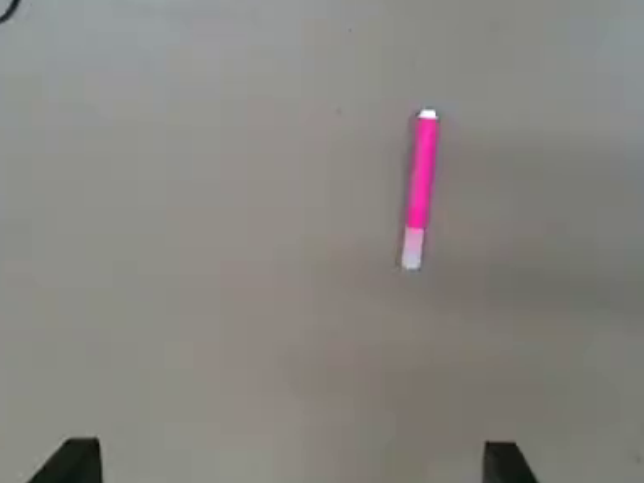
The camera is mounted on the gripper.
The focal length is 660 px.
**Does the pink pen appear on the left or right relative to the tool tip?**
The answer is right.

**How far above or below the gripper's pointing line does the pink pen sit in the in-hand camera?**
It's 43mm up.

